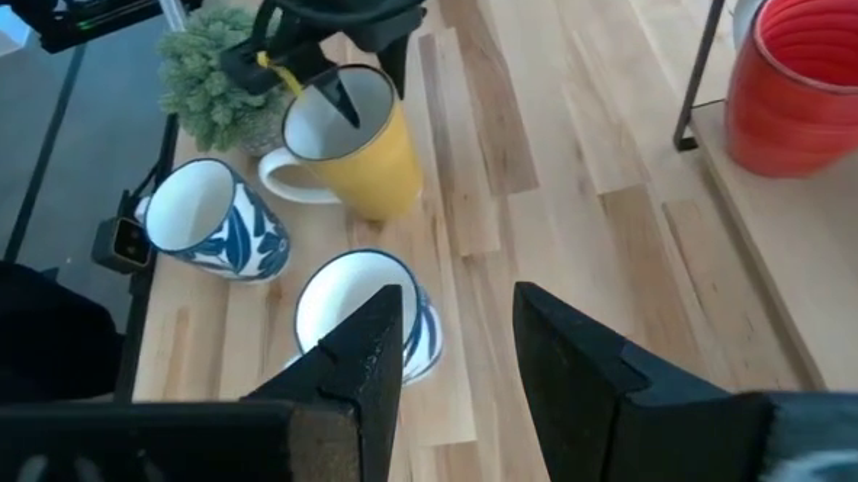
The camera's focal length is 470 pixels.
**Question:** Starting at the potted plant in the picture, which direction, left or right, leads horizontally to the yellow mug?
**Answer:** right

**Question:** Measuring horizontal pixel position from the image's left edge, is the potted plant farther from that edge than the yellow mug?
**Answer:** no

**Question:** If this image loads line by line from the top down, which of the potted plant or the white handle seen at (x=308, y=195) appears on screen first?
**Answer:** the potted plant

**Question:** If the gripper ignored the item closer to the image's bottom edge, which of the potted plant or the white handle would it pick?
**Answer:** the potted plant

